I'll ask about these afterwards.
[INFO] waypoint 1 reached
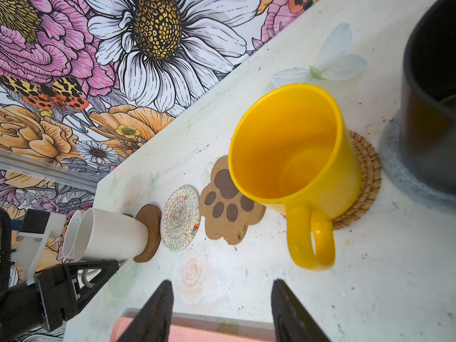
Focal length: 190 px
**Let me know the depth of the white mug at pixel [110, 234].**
29.8 centimeters.

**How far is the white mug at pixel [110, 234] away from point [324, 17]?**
43.4 centimeters.

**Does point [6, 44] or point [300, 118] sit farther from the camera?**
Point [6, 44].

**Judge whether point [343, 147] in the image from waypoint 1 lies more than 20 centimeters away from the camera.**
No.

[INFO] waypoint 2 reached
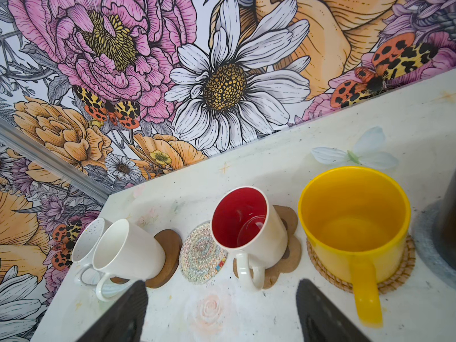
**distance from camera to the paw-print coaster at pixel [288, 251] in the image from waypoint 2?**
26.6 centimeters.

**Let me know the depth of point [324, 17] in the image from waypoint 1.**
27.7 centimeters.

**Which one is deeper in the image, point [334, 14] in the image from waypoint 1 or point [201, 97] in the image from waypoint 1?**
Point [201, 97] in the image from waypoint 1.

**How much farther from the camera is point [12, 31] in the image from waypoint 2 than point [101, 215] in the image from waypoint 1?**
7.2 centimeters.

